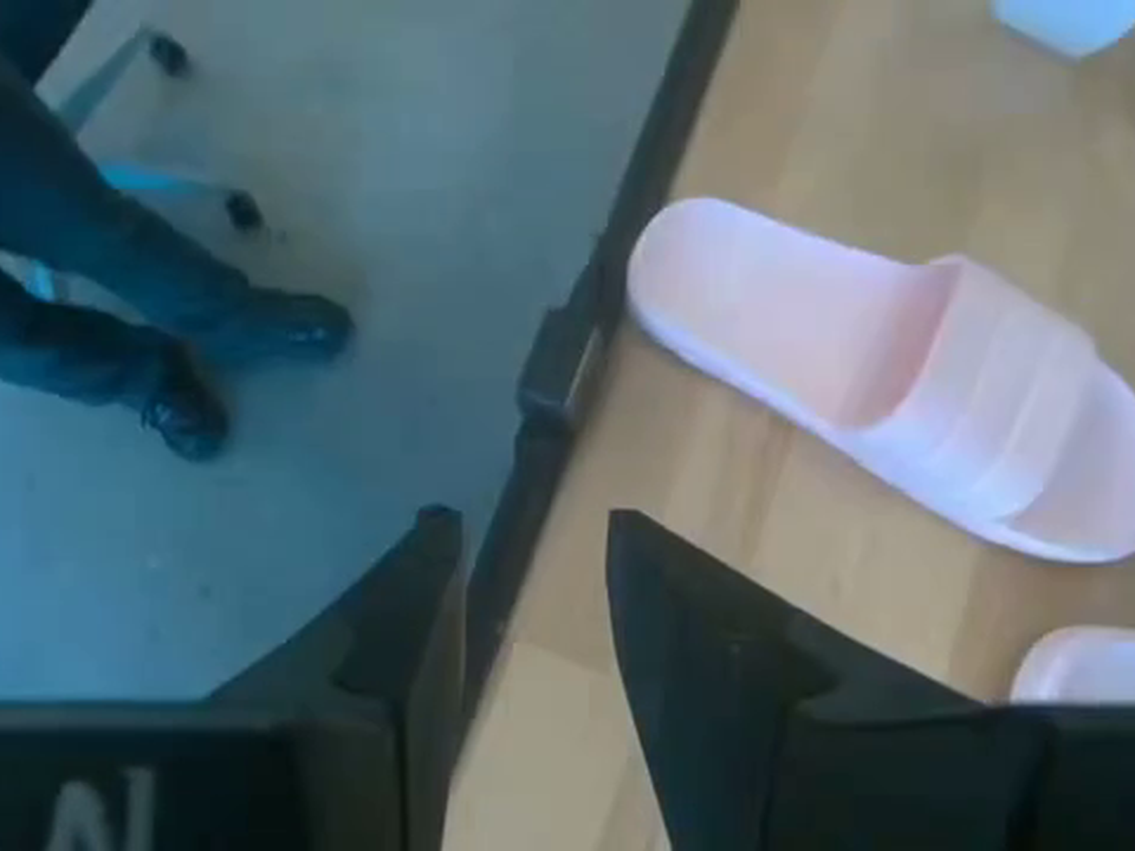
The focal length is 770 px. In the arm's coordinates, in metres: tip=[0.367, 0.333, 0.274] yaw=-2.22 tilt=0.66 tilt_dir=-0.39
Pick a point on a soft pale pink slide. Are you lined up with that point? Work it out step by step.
Soft pale pink slide: pixel (999, 426)
Spot straight below the gripper: (598, 614)
Gap right in the picture ≈ 0.167 m
Gap up in the picture ≈ 0.073 m
Picture right, in the arm's axes = (cos(yaw), sin(yaw)) = (cos(-2.22), sin(-2.22)) = (-0.605, -0.797)
Picture up, in the arm's axes = (-sin(yaw), cos(yaw)) = (0.797, -0.605)
Move = gap right · picture right + gap up · picture up = 0.167 · (-0.605, -0.797) + 0.073 · (0.797, -0.605) = (-0.043, -0.177) m
New position = tip + move = (0.367, 0.333) + (-0.043, -0.177) = (0.324, 0.156) m
Distance to move = √((-0.043)² + (-0.177)²) = 0.182 m
Lined up (within 0.02 m)? 0.182 ≥ 0.02, so no
